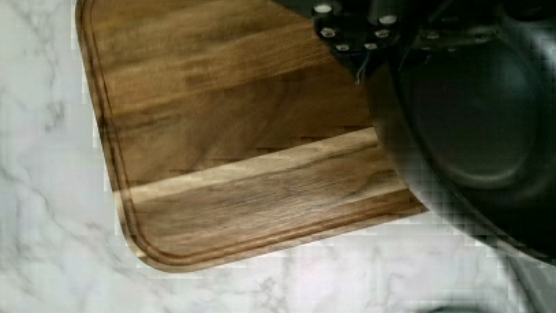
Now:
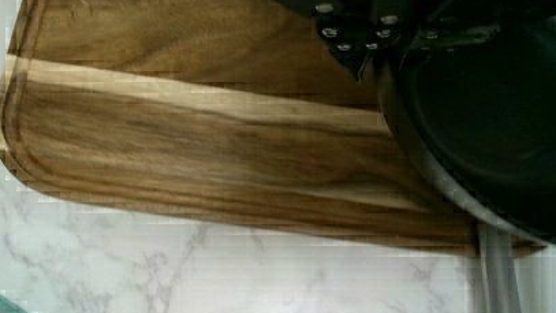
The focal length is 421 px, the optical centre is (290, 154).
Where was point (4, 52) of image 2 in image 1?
[110, 192]
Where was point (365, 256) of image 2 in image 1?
[401, 226]
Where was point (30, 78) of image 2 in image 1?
[135, 201]
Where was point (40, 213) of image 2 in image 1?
[181, 285]
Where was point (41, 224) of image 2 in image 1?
[185, 292]
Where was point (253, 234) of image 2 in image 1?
[323, 243]
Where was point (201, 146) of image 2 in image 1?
[265, 200]
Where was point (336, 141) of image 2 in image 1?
[352, 159]
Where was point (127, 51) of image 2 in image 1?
[190, 156]
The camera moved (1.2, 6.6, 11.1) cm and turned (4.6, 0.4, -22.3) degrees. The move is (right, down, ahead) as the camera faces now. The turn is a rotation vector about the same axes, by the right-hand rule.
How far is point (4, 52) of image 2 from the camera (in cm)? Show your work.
In image 1: (110, 192)
Lens distortion: small
Without the rotation = (110, 192) rotated by (-4.6, -0.4, 22.3) degrees = (98, 153)
Shift in y = 153 - 52 = 101 px
Pixels from centre = 153 - 154 = -1 px
Depth = (focal length × move down - pixels from centre × move ahead) / shift = (421 × 6.6 - (-1) × 11.1) / 101 = (2778.6 - (-11.1)) / 101 = 2789.7 / 101 = 27.6 cm
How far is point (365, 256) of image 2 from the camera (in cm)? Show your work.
In image 1: (401, 226)
Lens distortion: small
Without the rotation = (401, 226) rotated by (-4.6, -0.4, 22.3) degrees = (357, 298)
Shift in y = 298 - 256 = 42 px
Pixels from centre = 298 - 154 = 144 px
Depth = (focal length × move down - pixels from centre × move ahead) / shift = (421 × 6.6 - 144 × 11.1) / 42 = (2778.6 - 1598.4) / 42 = 1180.2 / 42 = 28.1 cm
